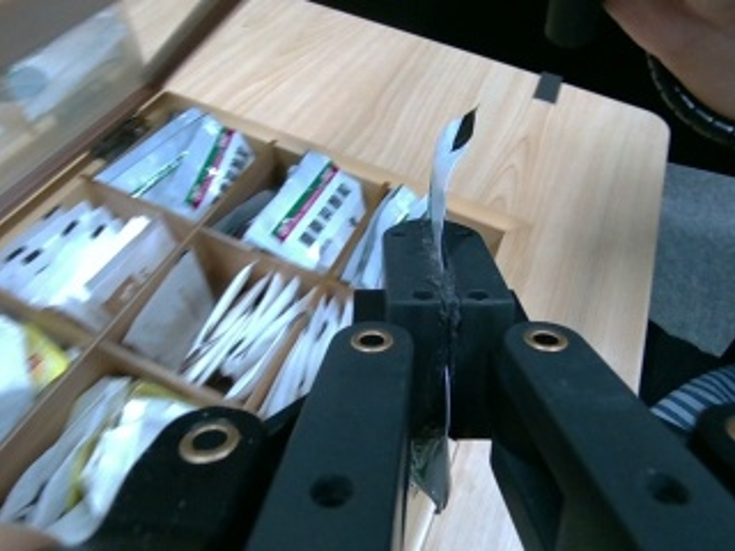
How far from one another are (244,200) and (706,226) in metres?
1.380

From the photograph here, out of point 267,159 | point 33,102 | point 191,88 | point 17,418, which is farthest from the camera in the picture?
point 191,88

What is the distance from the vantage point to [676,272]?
1167 mm

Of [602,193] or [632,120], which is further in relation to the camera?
[632,120]

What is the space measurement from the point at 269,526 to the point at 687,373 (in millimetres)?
431

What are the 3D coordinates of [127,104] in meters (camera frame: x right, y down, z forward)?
(-0.130, -0.093, 0.276)

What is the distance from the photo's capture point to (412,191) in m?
0.264

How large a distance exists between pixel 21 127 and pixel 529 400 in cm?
25.6

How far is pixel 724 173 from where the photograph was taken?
3.500 ft

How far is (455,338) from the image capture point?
85mm

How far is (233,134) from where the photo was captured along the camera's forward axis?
0.284 metres

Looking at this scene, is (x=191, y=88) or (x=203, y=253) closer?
(x=203, y=253)

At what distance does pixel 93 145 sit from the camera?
268 millimetres

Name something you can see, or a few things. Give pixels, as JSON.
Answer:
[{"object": "tea sachet", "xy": [439, 182]}]

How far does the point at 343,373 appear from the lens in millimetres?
70

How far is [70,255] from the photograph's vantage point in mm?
247

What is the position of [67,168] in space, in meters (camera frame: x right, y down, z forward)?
(-0.151, -0.054, 0.258)

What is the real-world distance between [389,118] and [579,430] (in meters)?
0.391
